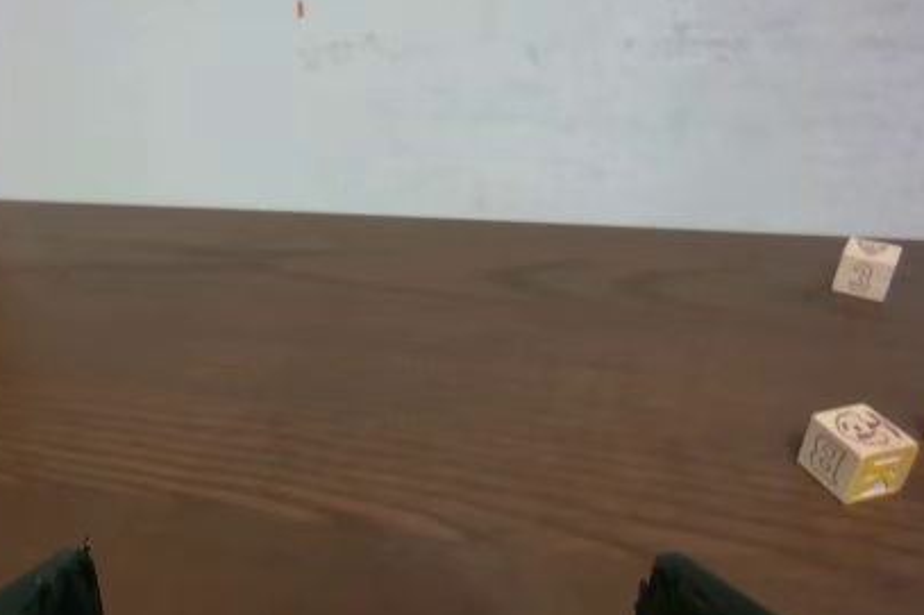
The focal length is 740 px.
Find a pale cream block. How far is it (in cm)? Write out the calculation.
Location: (872, 257)
Endpoints: (857, 296), (875, 242)
Span in pixels = sqrt((875 - 857)**2 + (296 - 242)**2) = 57 px
Physical span ~ 3.6 cm
Depth = focal length * physical span / span in pixels = 740 * 3.6 / 57 = 46.7 cm
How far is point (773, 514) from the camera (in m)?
0.328
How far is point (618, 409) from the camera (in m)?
0.399
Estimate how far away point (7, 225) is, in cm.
67.6
